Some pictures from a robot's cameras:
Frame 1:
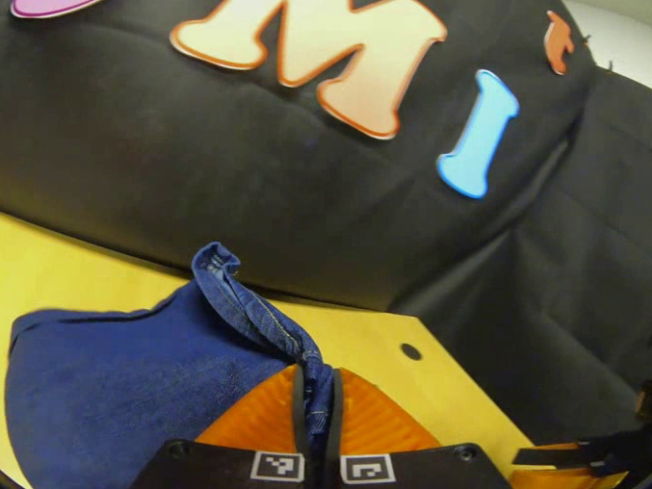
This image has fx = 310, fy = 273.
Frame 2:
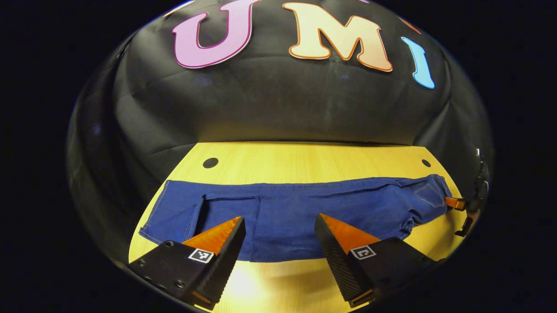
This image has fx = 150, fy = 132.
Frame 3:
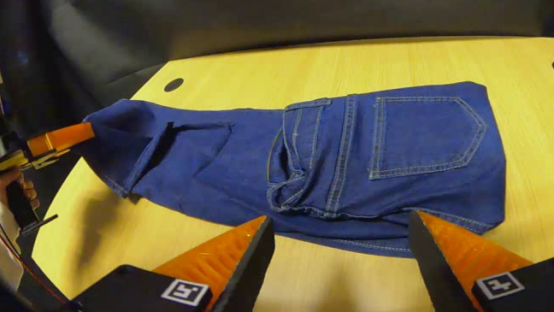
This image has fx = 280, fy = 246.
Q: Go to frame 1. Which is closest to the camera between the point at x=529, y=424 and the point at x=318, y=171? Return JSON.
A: {"value": "point at x=318, y=171"}
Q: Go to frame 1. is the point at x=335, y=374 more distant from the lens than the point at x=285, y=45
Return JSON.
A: {"value": false}
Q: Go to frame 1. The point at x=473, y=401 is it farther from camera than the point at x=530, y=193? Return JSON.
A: {"value": false}
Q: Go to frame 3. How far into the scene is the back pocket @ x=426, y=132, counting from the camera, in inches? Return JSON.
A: {"value_in": 10.1}
